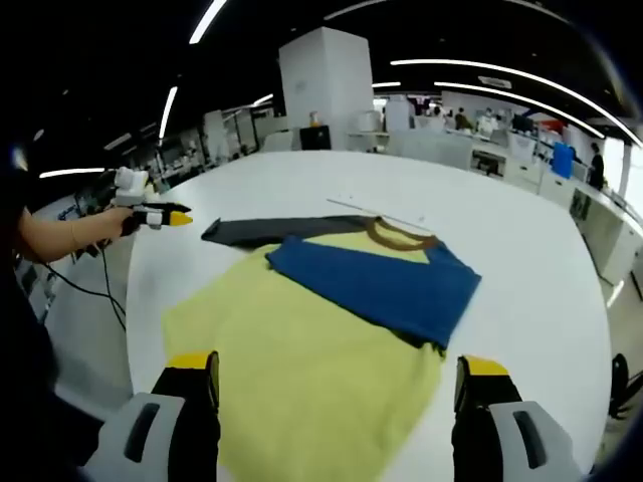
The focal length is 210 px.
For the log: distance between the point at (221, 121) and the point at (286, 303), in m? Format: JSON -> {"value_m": 6.276}
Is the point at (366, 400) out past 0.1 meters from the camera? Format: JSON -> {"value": true}
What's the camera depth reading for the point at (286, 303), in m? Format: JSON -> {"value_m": 0.275}
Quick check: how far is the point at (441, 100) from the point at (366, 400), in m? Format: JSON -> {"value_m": 6.953}
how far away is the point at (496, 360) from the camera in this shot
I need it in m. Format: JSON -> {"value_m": 0.164}
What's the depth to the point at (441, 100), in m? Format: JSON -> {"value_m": 4.302}
